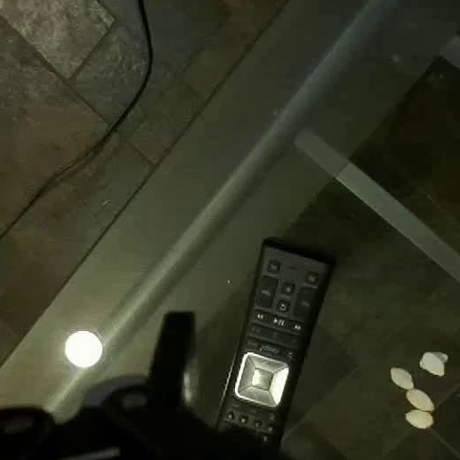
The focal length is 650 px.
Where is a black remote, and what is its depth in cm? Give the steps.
Location: (293, 271)
Opposite edges: (241, 333), (305, 352)
Span in pixels = sqrt((305 - 241)^2 + (352 - 333)^2) = 67 px
Actual span ≈ 4.6 cm
Distance = focal length * actual span / span in pixels = 650 * 4.6 / 67 = 44.6 cm
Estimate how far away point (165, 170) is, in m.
0.47
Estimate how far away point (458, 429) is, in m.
0.48
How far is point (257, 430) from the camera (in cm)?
45.5
